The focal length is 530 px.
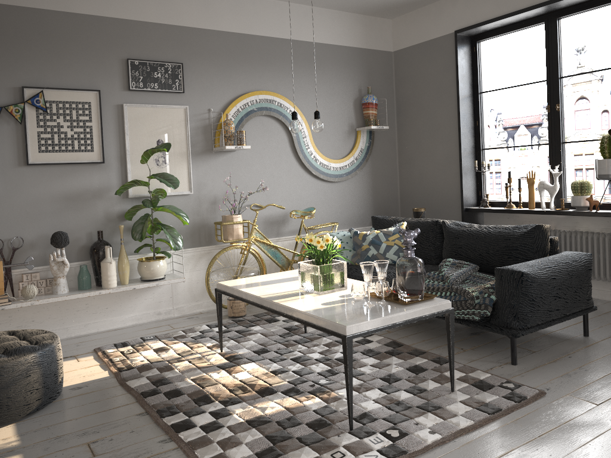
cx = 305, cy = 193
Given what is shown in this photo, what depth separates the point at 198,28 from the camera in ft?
16.0

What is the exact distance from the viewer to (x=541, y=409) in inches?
102

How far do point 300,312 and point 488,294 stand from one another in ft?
4.29

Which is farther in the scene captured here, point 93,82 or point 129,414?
point 93,82

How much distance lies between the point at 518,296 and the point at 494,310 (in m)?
0.22

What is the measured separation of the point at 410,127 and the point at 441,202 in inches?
37.8

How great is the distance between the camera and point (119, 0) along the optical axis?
14.7 ft

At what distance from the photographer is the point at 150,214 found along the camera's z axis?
4.64 metres

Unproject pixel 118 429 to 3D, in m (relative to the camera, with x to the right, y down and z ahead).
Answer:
(-0.92, 1.17, 2.61)

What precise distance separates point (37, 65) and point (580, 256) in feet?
14.0

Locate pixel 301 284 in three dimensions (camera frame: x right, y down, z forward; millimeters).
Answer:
(-24, 559, 3212)

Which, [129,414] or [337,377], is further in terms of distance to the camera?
[337,377]

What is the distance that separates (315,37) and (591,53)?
116 feet

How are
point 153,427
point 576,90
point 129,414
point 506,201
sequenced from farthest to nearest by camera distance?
1. point 576,90
2. point 506,201
3. point 129,414
4. point 153,427

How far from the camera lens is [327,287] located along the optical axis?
3091 mm

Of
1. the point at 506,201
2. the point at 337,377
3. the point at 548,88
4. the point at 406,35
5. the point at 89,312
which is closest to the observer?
the point at 337,377

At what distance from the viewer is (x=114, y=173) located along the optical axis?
4.47 m

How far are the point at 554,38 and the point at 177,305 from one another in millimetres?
4185

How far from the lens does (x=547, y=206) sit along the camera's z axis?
494 centimetres

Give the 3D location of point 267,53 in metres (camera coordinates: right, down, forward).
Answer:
(-0.38, -1.40, 5.29)

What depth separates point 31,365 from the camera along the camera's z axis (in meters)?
2.79

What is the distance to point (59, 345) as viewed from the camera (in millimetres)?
3045

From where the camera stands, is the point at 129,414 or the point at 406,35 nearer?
the point at 129,414
